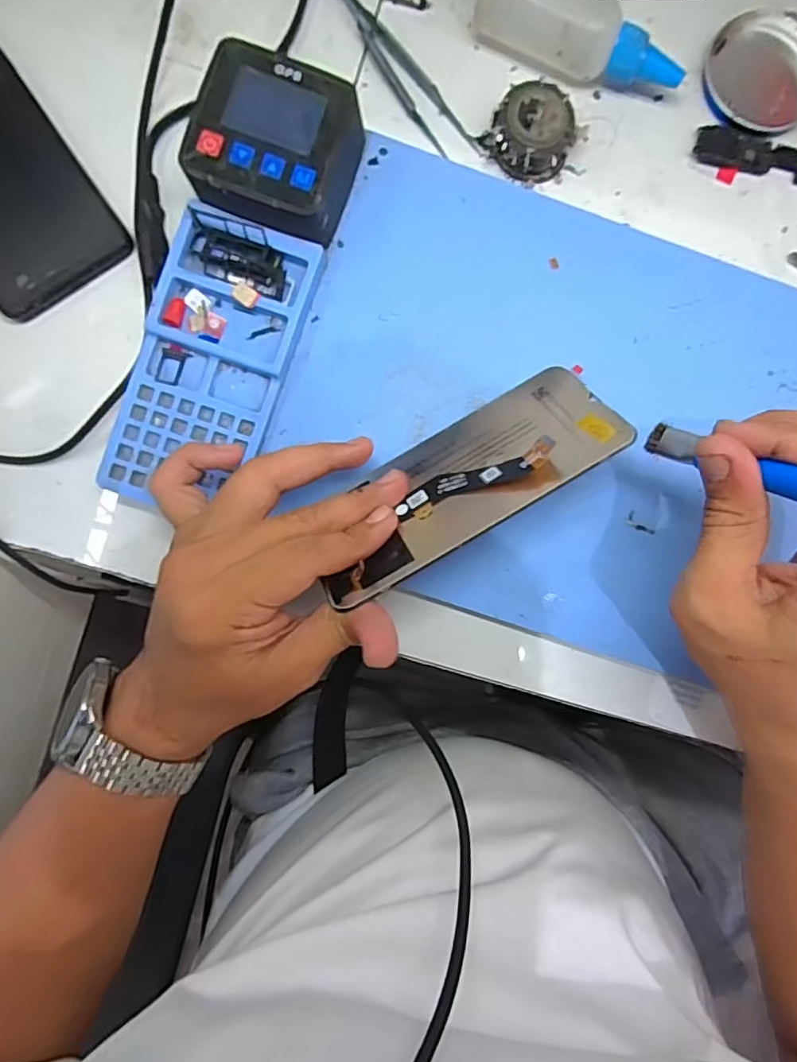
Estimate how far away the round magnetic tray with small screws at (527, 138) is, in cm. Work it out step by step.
Endpoints: (533, 80), (532, 184)
True span ≈ 5.5 cm
Apparent span = √((533 − 532)² + (184 − 80)²) = 104 px
Focal length ≈ 570 px
Distance = focal length × true span / apparent span = 570 × 5.5 / 104 = 30.1 cm
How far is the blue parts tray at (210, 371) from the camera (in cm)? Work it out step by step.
Endpoints: (245, 221), (146, 504)
True span ≈ 15.2 cm
Apparent span = √((245 − 146)² + (504 − 221)²) = 300 px
Distance = focal length × true span / apparent span = 570 × 15.2 / 300 = 28.9 cm
